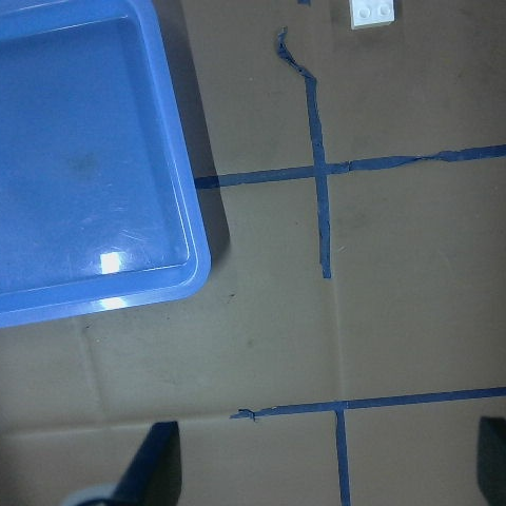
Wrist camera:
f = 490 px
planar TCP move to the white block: right: 5 cm / up: 22 cm
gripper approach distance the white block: 24 cm
